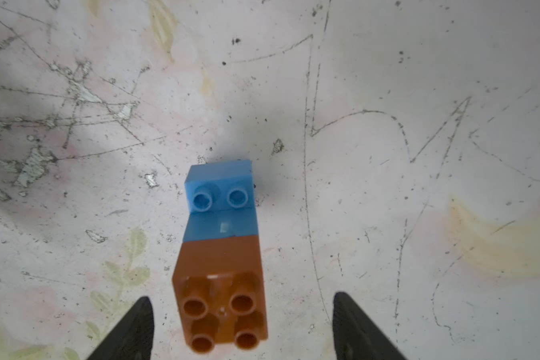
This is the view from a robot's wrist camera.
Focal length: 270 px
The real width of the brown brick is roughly 2.9 centimetres.
